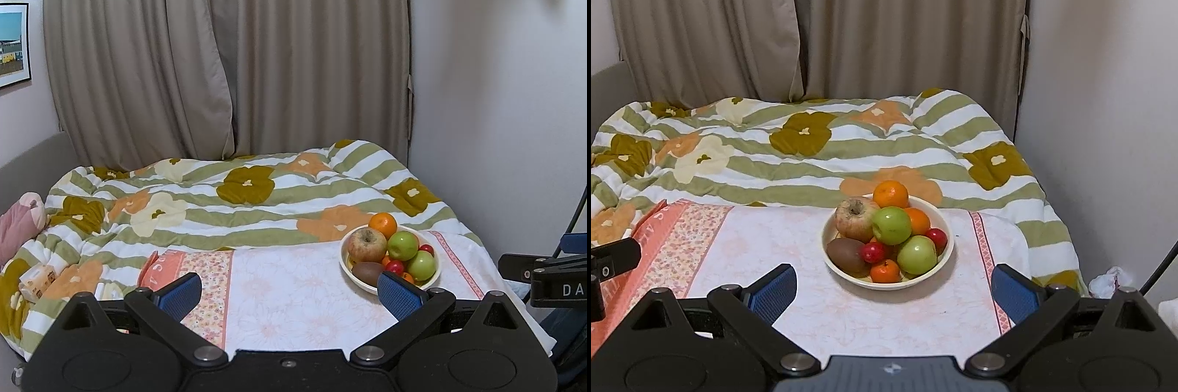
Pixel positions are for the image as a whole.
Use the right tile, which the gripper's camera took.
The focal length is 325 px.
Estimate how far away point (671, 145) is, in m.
1.115
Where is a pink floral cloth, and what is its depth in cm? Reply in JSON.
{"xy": [843, 315], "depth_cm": 39.6}
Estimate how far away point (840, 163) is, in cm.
102.1
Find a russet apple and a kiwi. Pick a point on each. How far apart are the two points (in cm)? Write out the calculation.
Russet apple: at (855, 218), depth ≈ 45.8 cm
Kiwi: at (847, 255), depth ≈ 43.2 cm
Difference across the image ≈ 4.9 cm
Depth difference = 45.8 - 43.2 = 2.6 cm
Distance = sqrt(difference across the image^2 + depth difference^2) = sqrt(4.9^2 + 2.6^2) = 5.5 cm
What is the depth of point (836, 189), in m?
0.906
